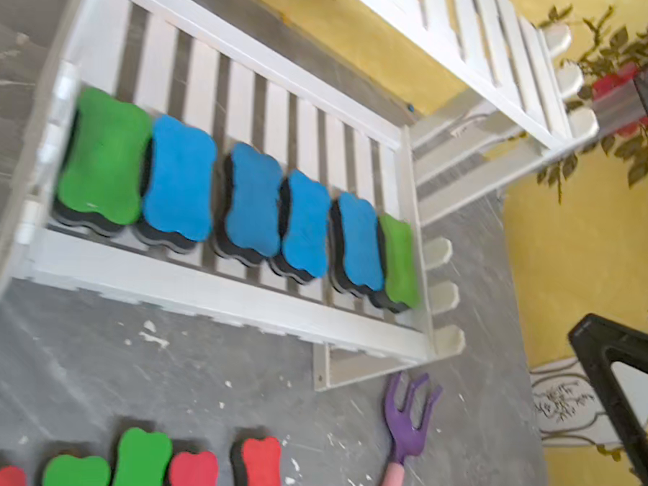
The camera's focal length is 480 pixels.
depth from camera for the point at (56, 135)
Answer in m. The point at (56, 135) sits about 0.212 m away.
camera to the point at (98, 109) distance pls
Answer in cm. The depth is 25.3 cm.
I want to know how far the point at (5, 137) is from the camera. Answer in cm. Roughly 36.5 cm.
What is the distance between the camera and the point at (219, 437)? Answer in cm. I'd estimate 39.2 cm.
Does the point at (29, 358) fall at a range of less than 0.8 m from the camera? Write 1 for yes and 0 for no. 1
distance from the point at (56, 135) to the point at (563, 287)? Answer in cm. ~82.2 cm
